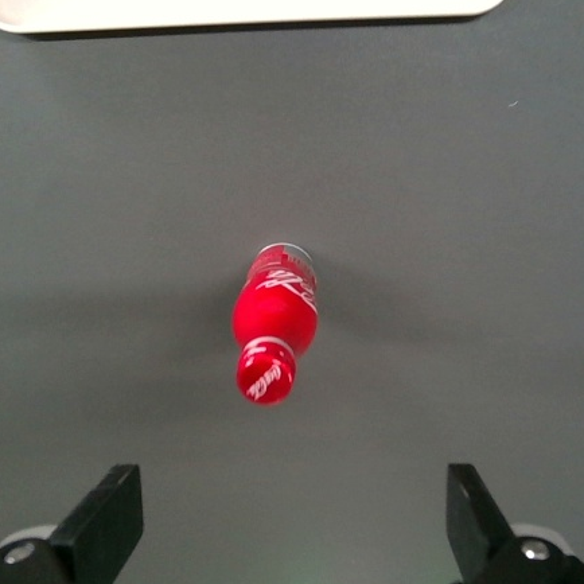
> Left or right: where is the bottle relative to the jaws?
In this image, the bottle sits on the gripper's left.
> In the gripper's frame of reference, is the bottle up or down from the jaws' axis, and how much? (in cm)
Seen from the wrist camera, the bottle sits off the gripper axis vertically, at 2.2 cm up.
> How far forward must the end effector still travel before its fingertips draw level with the bottle? (in cm)
The forward offset of the bottle from the gripper's fingertips along the gripper's axis is 13.7 cm.
